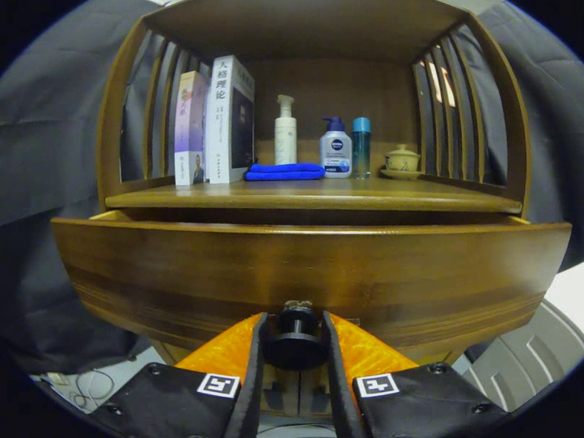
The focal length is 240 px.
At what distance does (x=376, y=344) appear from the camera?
0.094 m

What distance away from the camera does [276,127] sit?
43.7 centimetres

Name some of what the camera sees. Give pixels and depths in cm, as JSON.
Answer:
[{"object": "white pump bottle", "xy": [284, 131], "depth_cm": 43.0}, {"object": "countertop", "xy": [309, 198], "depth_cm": 21.4}, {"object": "folded blue cloth", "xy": [284, 171], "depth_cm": 39.0}, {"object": "slim blue bottle", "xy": [362, 145], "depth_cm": 42.9}, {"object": "saucer", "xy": [401, 174], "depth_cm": 42.8}]

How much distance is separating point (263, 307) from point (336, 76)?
1.964ft

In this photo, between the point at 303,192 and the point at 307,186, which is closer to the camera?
the point at 303,192

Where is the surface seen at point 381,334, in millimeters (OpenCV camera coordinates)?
(67, 100, 149)

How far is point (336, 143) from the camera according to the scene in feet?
1.370

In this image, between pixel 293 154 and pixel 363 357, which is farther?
pixel 293 154

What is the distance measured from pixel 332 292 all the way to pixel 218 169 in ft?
0.976

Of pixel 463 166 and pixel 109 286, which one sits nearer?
pixel 109 286

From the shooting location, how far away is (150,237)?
0.465 ft

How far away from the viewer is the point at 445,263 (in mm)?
130

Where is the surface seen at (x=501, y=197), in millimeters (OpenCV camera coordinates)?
(272, -35, 215)

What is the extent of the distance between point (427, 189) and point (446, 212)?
0.082 meters

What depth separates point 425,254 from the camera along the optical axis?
128 mm

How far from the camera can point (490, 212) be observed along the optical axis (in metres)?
0.197

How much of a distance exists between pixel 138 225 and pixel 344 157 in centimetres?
37.7

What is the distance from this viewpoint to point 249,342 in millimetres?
103
